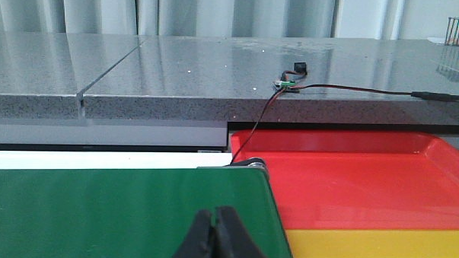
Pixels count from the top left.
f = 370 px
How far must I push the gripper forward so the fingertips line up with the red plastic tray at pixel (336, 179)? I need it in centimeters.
36.9 cm
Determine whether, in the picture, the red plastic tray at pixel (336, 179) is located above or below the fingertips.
above
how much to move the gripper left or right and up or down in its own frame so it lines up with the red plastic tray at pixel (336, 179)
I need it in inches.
right: 6.5 in, down: 6.7 in
